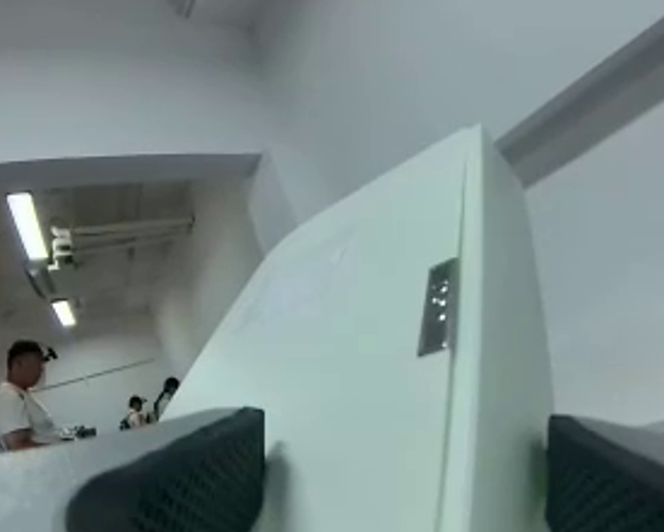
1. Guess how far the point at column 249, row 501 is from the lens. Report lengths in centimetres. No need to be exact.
9
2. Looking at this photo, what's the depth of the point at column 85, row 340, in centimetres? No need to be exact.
595
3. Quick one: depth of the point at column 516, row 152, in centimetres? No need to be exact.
117
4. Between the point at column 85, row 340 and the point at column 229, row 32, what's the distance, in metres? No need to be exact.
5.98
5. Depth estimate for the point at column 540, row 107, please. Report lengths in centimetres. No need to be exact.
91
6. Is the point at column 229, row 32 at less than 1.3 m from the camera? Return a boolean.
False
